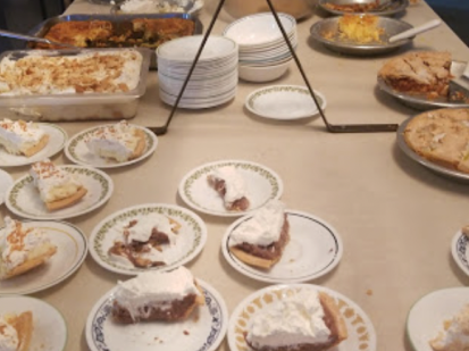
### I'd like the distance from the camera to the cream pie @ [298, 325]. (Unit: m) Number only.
1.11

